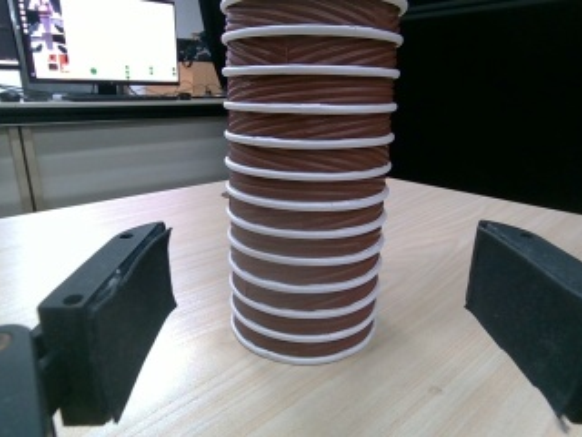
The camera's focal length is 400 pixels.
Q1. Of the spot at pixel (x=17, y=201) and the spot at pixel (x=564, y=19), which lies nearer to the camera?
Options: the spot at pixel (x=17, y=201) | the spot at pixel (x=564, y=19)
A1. the spot at pixel (x=564, y=19)

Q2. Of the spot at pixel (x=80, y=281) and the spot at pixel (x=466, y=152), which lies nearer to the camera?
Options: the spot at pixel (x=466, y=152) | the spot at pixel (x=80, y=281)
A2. the spot at pixel (x=80, y=281)

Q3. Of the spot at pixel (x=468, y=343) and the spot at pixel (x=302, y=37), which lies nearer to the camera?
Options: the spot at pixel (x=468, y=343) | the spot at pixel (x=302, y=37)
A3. the spot at pixel (x=302, y=37)

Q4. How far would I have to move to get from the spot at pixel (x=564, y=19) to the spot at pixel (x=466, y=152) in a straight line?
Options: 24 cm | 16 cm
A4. 24 cm

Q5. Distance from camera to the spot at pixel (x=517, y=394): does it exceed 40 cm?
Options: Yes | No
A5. No

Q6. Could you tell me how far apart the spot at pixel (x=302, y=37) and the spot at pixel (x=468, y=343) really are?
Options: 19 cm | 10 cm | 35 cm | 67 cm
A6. 19 cm

